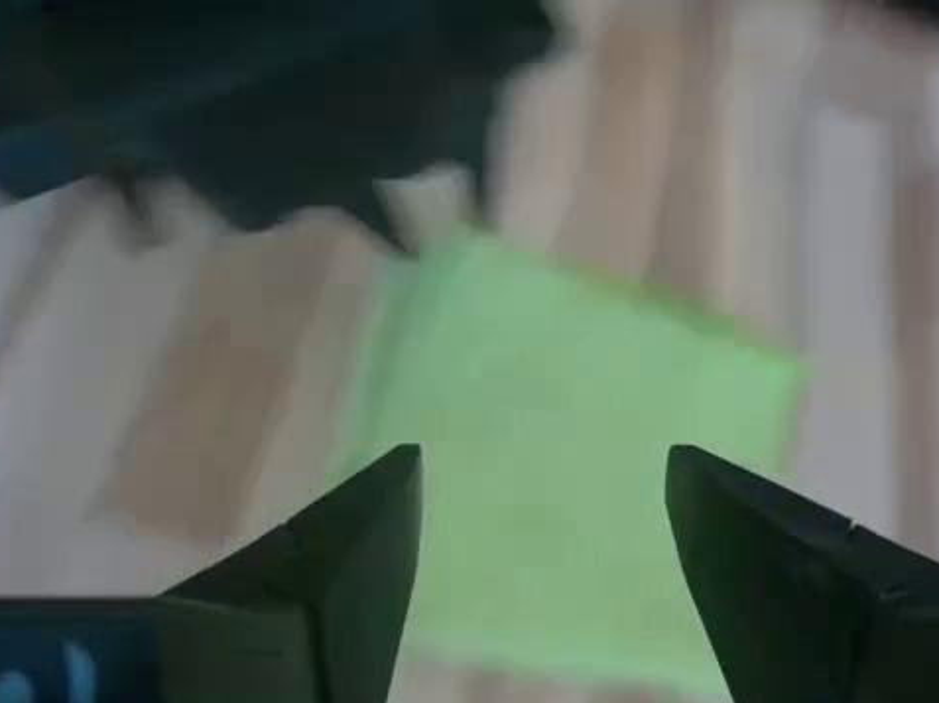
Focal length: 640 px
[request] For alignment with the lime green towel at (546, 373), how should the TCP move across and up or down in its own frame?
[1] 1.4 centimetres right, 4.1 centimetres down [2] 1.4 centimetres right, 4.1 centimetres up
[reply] [1] 1.4 centimetres right, 4.1 centimetres down
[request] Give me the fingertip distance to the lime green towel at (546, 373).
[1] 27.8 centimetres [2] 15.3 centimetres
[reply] [2] 15.3 centimetres
